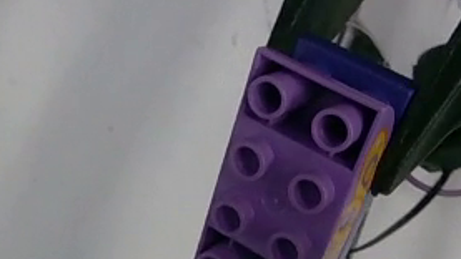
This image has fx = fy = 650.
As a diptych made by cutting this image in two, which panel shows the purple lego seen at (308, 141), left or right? Right
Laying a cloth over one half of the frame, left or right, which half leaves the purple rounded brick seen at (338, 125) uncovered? Left
